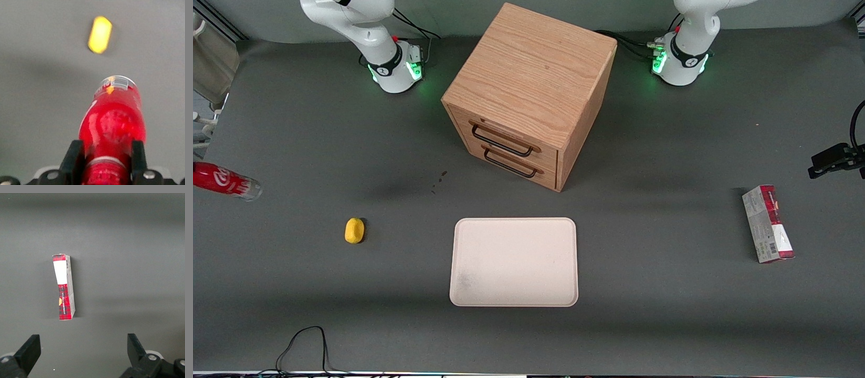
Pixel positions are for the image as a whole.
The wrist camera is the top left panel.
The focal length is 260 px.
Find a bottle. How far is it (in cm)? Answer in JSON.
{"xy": [110, 136], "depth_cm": 14.8}
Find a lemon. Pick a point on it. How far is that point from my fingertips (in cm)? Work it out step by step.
Where the fingertips would meet: at (103, 155), depth ≈ 15.5 cm
Lemon: at (99, 34), depth ≈ 57.3 cm
Ahead = object depth - fingertip depth = 57.3 - 15.5 = 41.8 cm
Right of the fingertips ≈ -3.5 cm
Down from the fingertips ≈ -12.3 cm
Straight-line distance = sqrt(ahead^2 + right^2 + down^2) = sqrt(41.8^2 + (-3.5)^2 + (-12.3)^2) = 43.7 cm
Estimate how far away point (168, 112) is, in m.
0.650
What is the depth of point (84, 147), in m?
0.148
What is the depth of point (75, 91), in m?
0.646
